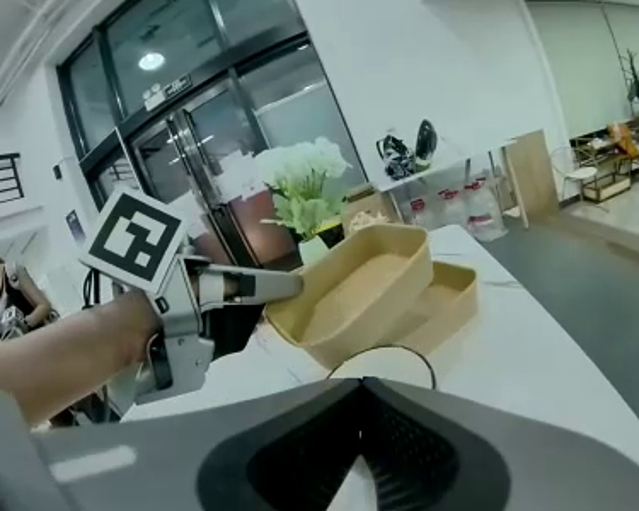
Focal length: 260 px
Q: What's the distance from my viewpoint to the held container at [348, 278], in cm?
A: ~32 centimeters
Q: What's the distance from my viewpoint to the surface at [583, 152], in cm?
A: ~189 centimeters
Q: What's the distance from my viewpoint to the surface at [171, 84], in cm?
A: ~257 centimeters
